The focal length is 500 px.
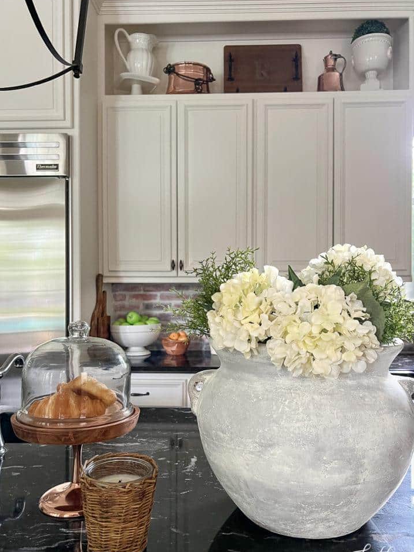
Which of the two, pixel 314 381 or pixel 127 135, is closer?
pixel 314 381

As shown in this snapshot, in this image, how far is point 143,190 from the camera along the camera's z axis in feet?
9.11

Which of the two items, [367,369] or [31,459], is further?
[31,459]

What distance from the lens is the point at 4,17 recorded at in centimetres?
243

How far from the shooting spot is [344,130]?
8.96ft

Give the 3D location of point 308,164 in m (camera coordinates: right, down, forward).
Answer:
(0.55, -0.61, 2.75)

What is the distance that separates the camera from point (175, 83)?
2.84 metres

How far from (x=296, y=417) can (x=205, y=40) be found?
290cm

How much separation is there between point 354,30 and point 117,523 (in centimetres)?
306

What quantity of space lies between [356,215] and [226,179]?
2.42ft

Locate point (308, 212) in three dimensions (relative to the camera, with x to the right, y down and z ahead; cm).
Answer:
(56, -35, 275)

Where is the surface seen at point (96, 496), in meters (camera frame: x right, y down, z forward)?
(-0.16, 0.31, 0.70)

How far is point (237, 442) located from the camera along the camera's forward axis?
0.74 meters

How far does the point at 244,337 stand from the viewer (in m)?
0.72

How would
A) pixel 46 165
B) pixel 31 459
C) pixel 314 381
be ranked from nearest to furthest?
pixel 314 381
pixel 31 459
pixel 46 165

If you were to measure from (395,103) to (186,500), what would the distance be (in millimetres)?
2464

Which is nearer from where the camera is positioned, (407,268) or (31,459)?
(31,459)

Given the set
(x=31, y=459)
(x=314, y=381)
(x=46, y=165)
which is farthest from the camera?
(x=46, y=165)

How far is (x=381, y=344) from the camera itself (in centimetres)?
74

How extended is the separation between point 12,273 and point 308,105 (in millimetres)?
1765

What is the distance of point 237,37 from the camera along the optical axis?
10.1 ft

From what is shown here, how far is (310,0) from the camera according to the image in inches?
108

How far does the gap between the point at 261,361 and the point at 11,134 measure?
6.84 feet
